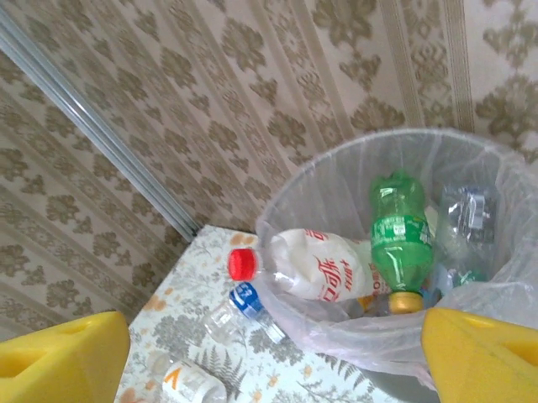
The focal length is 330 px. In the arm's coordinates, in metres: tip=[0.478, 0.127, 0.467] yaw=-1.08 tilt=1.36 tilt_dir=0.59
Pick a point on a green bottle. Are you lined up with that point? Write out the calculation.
Green bottle: at (402, 252)
Where the gripper would land if lowered vertically: below the picture
Gap right in the picture ≈ 0.051 m
Gap up in the picture ≈ 0.172 m
Picture right, in the arm's axes = (cos(yaw), sin(yaw)) = (cos(-1.08), sin(-1.08)) = (0.471, -0.882)
Picture up, in the arm's axes = (-sin(yaw), cos(yaw)) = (0.882, 0.471)
Move = gap right × picture right + gap up × picture up = 0.051 × (0.471, -0.882) + 0.172 × (0.882, 0.471) = (0.176, 0.036) m
Target = tip + move = (0.478, 0.127) + (0.176, 0.036) = (0.654, 0.163) m
Distance to move = √(0.176² + 0.036²) = 0.180 m
Lined up (within 0.02 m)? 0.180 ≥ 0.02, so no
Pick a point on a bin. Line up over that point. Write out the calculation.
Bin: at (325, 196)
Where the gripper would land if lowered vertically: below the picture
Gap right in the picture ≈ -0.012 m
Gap up in the picture ≈ 0.299 m
Picture right, in the arm's axes = (cos(yaw), sin(yaw)) = (cos(-1.08), sin(-1.08)) = (0.471, -0.882)
Picture up, in the arm's axes = (-sin(yaw), cos(yaw)) = (0.882, 0.471)
Move = gap right × picture right + gap up × picture up = -0.012 × (0.471, -0.882) + 0.299 × (0.882, 0.471) = (0.258, 0.151) m
Target = tip + move = (0.478, 0.127) + (0.258, 0.151) = (0.736, 0.278) m
Distance to move = √(0.258² + 0.151²) = 0.299 m
Lined up before moving (within 0.02 m)? 0.299 ≥ 0.02, so no
